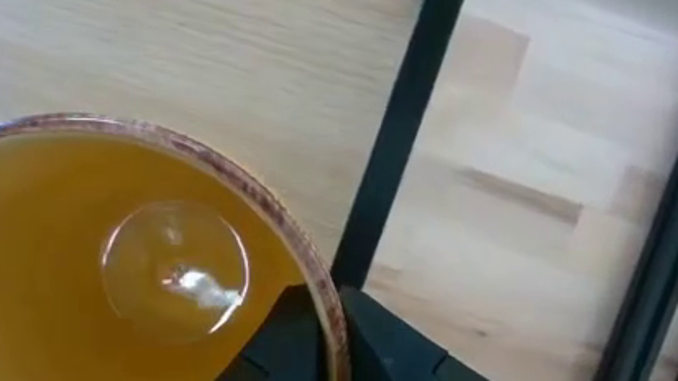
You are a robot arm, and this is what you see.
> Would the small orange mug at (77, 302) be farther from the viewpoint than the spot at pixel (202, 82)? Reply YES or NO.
NO
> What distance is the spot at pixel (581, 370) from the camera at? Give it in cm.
I'd say 36.6 centimeters.
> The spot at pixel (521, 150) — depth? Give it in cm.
The camera is 35.4 centimeters from the spot at pixel (521, 150).
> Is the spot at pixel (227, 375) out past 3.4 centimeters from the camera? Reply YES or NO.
YES
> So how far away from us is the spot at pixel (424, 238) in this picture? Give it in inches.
About 13.6 inches.
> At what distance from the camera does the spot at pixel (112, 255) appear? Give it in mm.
143 millimeters or so.
